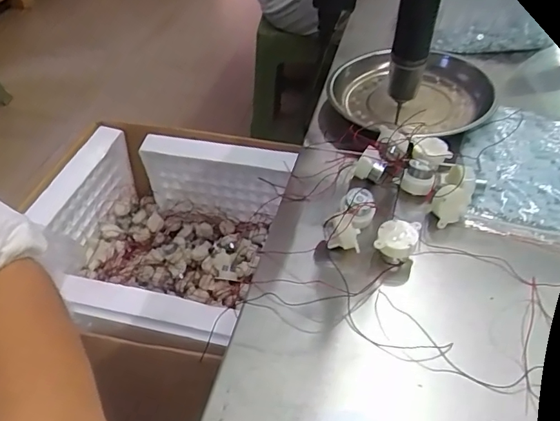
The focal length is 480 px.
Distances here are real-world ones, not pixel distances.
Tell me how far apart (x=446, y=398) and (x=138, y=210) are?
72.4 cm

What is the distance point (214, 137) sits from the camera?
31.91 inches

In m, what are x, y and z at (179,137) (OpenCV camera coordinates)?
(-0.169, -0.123, 0.815)

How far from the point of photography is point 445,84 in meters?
0.584

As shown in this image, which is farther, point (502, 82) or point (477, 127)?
point (502, 82)

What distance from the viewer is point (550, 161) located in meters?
0.455

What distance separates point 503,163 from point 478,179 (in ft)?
0.160

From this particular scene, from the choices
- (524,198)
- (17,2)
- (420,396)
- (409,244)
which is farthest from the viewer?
(17,2)

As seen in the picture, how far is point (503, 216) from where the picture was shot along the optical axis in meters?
0.429

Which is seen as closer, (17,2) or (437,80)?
(437,80)

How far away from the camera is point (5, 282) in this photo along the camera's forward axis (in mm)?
296

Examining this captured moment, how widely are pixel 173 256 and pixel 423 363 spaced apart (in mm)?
575

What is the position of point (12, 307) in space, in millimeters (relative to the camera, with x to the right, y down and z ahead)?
(-157, 57, 283)

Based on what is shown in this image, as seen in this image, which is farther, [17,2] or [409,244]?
[17,2]

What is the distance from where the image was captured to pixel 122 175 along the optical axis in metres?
0.913

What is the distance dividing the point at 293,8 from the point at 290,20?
3.3cm

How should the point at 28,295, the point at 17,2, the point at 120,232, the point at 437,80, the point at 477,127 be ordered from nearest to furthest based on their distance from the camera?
the point at 28,295
the point at 477,127
the point at 437,80
the point at 120,232
the point at 17,2

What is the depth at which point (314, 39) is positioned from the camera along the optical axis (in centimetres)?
115.0

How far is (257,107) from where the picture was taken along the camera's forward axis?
1.600 metres

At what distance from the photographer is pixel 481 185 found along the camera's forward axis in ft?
1.431

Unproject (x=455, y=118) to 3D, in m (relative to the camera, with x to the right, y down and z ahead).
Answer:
(0.196, -0.103, 0.539)

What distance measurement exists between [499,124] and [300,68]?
82.0 cm

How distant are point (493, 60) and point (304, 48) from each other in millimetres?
599
